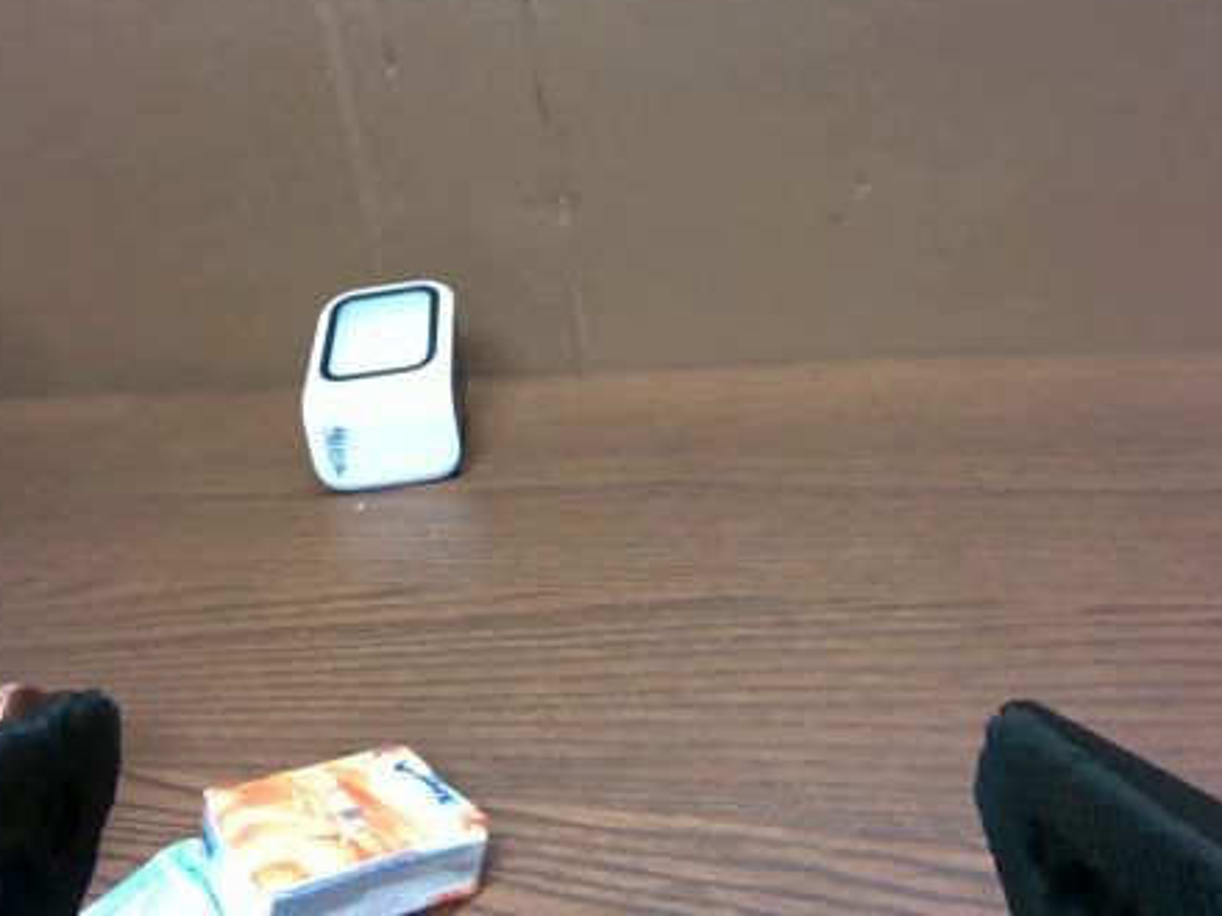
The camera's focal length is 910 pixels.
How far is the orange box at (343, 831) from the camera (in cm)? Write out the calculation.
Physical size ≈ 8.3 cm
Opposite edges: (204, 831), (485, 831)
Apparent size = 485 − 204 = 281 px
Distance from the camera = focal length × physical size / apparent size = 910 × 8.3 / 281 = 26.9 cm
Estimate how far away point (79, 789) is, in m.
0.089
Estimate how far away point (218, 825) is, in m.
0.265
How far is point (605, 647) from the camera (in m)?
0.381
